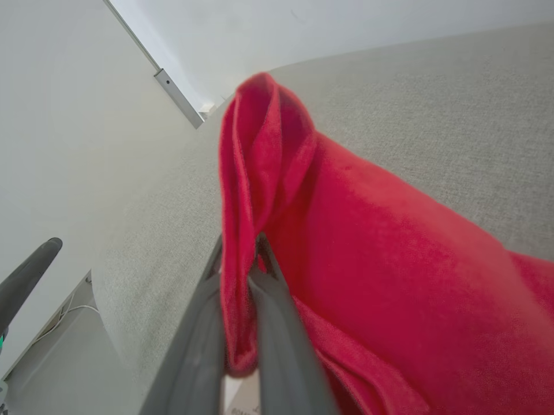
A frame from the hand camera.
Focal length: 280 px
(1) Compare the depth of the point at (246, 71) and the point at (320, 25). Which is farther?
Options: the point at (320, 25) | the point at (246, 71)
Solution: the point at (246, 71)
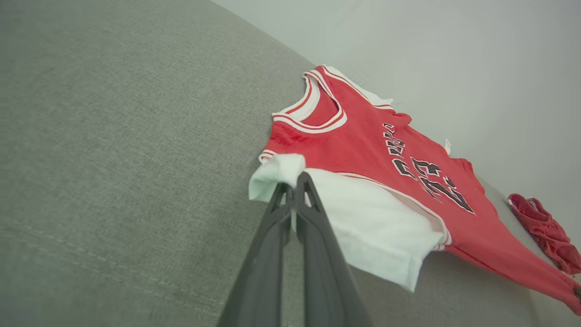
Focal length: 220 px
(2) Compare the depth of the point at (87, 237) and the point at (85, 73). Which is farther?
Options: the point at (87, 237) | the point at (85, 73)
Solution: the point at (85, 73)
